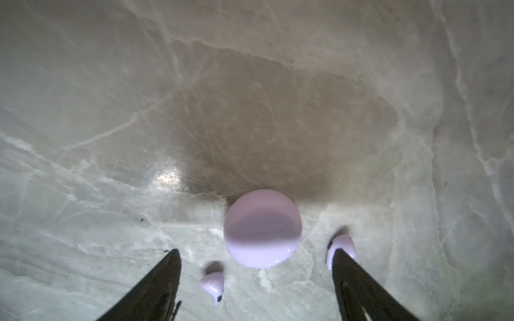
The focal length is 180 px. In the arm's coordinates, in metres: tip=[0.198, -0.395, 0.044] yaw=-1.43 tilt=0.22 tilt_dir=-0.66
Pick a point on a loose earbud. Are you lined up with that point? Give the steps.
Loose earbud: at (213, 286)
Spot straight below the gripper: (252, 244)
Error right in the picture ≈ -0.026 m
Error up in the picture ≈ -0.040 m
Picture right, in the arm's axes = (cos(yaw), sin(yaw)) = (cos(-1.43), sin(-1.43)) = (0.140, -0.990)
Picture up, in the arm's axes = (-sin(yaw), cos(yaw)) = (0.990, 0.140)
Move = error right × picture right + error up × picture up = -0.026 × (0.140, -0.990) + (-0.040) × (0.990, 0.140) = (-0.043, 0.020) m
Target = tip + move = (0.198, -0.395) + (-0.043, 0.020) = (0.155, -0.375) m
Length of the move = √((-0.043)² + 0.020²) = 0.047 m
Lined up (within 0.02 m)? 0.047 ≥ 0.02, so no
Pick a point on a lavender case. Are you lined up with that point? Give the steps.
Lavender case: at (262, 227)
Spot straight below the gripper: (252, 244)
Error right in the picture ≈ 0.006 m
Error up in the picture ≈ 0.009 m
Picture right, in the arm's axes = (cos(yaw), sin(yaw)) = (cos(-1.43), sin(-1.43)) = (0.140, -0.990)
Picture up, in the arm's axes = (-sin(yaw), cos(yaw)) = (0.990, 0.140)
Move = error right × picture right + error up × picture up = 0.006 × (0.140, -0.990) + 0.009 × (0.990, 0.140) = (0.010, -0.005) m
Target = tip + move = (0.198, -0.395) + (0.010, -0.005) = (0.208, -0.400) m
Length of the move = √(0.010² + (-0.005)²) = 0.011 m
Lined up (within 0.02 m)? 0.011 < 0.02, so yes
